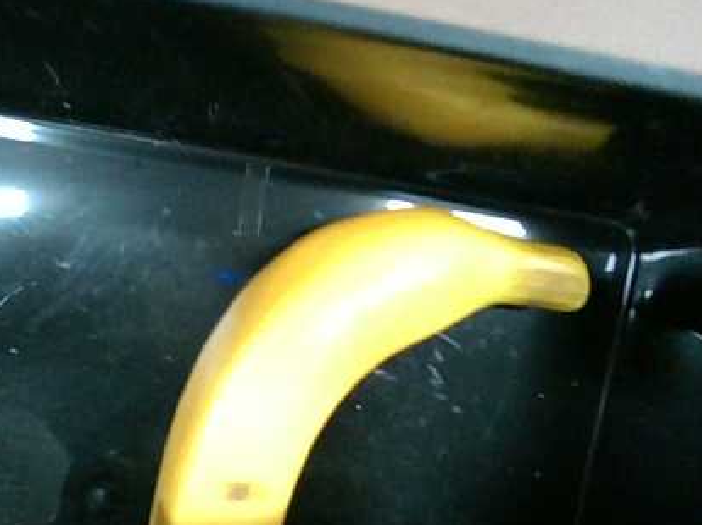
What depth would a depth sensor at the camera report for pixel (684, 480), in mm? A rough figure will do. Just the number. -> 181
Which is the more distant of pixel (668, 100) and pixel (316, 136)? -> pixel (316, 136)
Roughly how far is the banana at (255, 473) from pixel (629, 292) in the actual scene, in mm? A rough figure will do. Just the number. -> 130
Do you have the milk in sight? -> No
